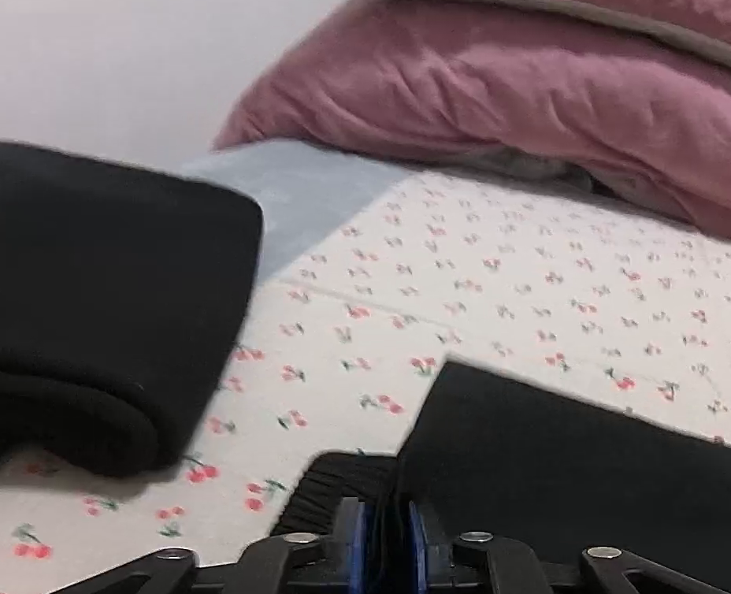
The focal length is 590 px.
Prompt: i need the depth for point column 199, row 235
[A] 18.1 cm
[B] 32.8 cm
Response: B

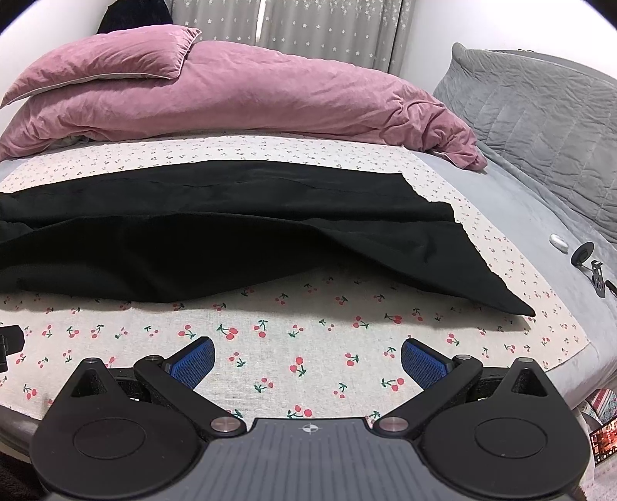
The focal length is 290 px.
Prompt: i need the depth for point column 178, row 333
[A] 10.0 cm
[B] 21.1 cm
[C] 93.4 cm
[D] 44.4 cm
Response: B

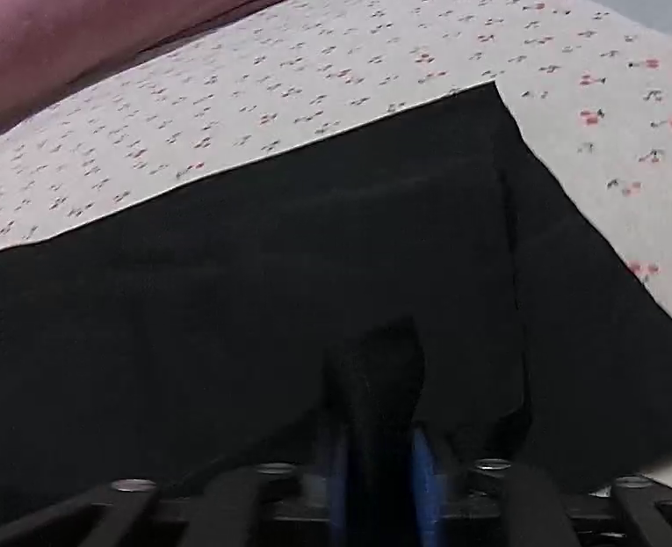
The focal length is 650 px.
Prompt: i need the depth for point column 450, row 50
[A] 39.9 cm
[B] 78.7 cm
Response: A

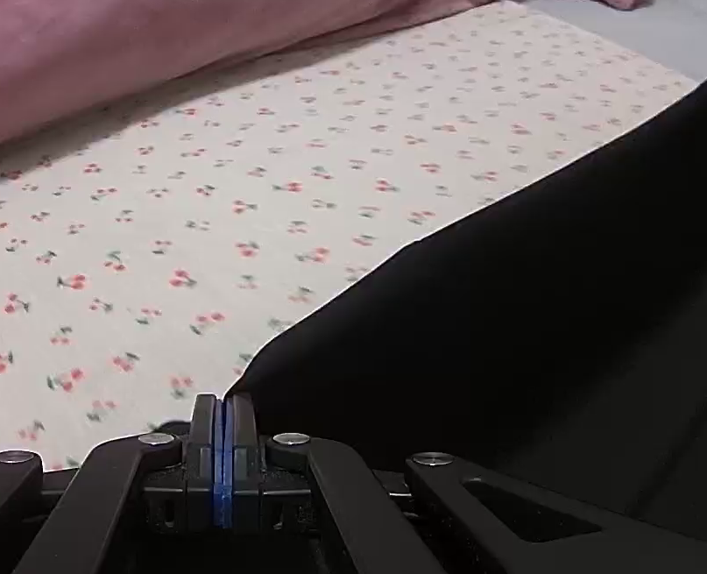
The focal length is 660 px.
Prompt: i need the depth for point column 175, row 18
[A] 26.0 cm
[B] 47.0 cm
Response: B

